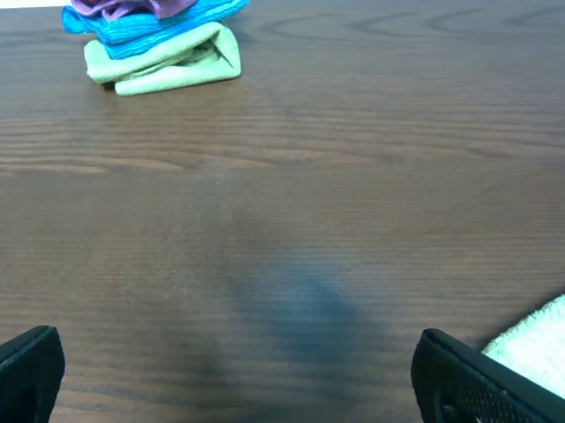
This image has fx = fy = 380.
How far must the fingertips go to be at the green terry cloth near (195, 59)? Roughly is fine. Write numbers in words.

thirty-five centimetres

